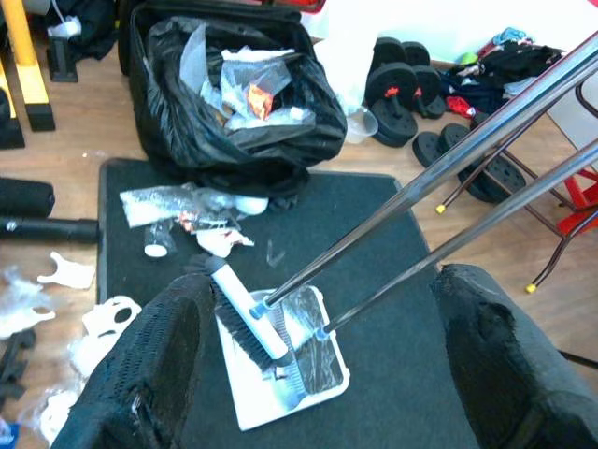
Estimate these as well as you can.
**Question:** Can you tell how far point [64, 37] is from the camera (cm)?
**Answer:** 101.5

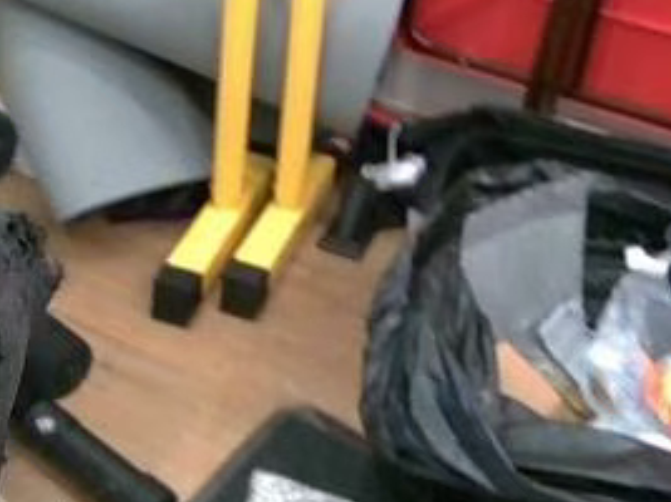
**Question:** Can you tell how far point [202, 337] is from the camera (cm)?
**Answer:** 121.1

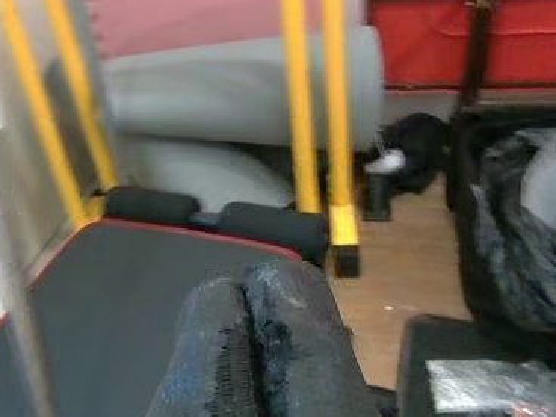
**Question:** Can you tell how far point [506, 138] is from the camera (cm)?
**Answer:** 109.7

